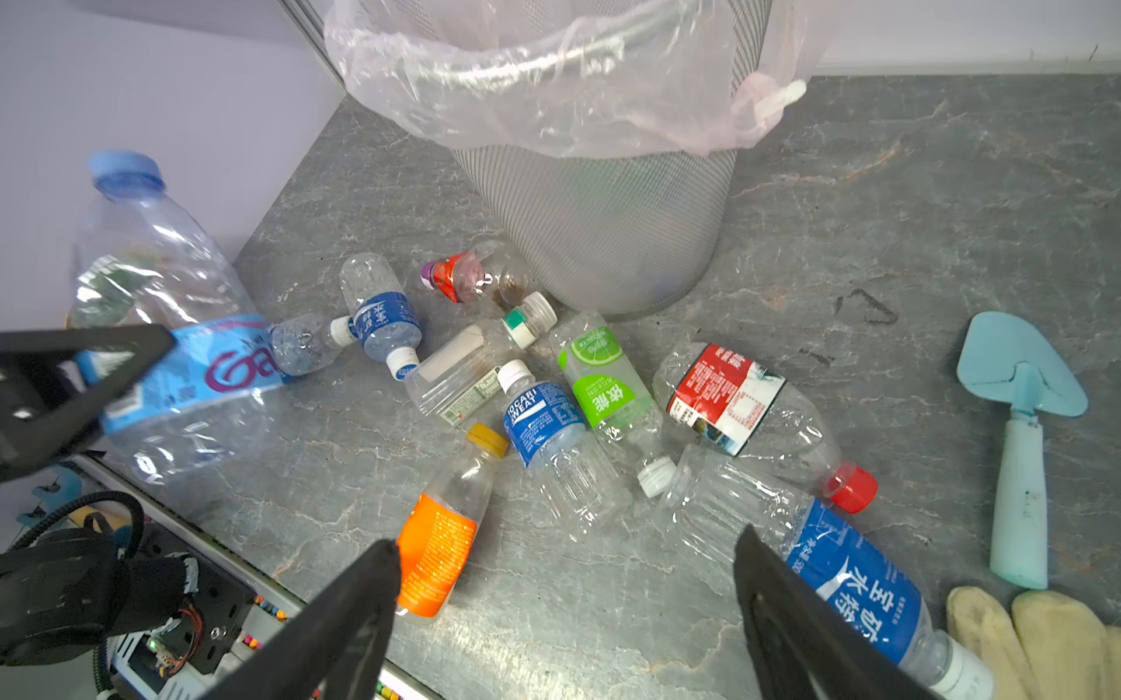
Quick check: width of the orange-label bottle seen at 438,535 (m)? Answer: roughly 0.061 m
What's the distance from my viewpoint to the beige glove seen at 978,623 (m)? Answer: roughly 0.257 m
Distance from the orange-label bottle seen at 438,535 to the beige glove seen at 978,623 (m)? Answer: roughly 0.384 m
